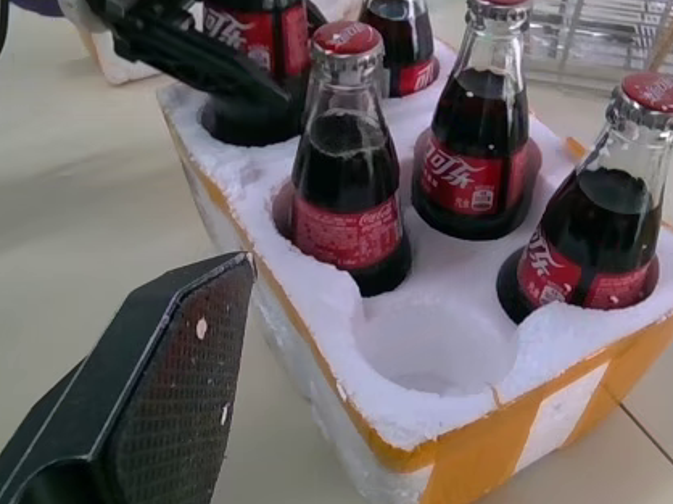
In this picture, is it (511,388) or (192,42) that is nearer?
(511,388)

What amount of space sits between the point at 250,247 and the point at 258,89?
7.9 centimetres

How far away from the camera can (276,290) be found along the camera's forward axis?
0.919 feet

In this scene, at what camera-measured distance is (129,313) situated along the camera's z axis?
3.01 inches

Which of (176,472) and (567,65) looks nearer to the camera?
(176,472)

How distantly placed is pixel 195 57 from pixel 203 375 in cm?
25.2

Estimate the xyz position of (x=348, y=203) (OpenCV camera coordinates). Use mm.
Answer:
(6, -20, 265)

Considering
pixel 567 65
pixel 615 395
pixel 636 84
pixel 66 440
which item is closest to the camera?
pixel 66 440

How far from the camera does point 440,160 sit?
0.298 m

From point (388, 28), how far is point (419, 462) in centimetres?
23.1

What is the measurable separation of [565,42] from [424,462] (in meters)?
0.439

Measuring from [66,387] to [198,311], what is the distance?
0.019 m

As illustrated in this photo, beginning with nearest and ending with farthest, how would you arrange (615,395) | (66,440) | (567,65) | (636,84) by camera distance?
(66,440)
(636,84)
(615,395)
(567,65)

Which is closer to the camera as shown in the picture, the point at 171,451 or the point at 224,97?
the point at 171,451

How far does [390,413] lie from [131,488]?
0.547 ft

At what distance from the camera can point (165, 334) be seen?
0.072 m

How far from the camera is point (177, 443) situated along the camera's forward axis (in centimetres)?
7.3

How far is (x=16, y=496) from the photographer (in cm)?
5.6

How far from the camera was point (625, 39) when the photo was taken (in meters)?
0.539

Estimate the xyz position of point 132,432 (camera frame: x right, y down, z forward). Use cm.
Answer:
(-2.0, 1.8, 6.3)

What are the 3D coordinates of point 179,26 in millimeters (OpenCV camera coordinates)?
(-74, -108, 305)

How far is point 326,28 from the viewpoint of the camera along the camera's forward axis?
0.245 meters

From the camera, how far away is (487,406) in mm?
222
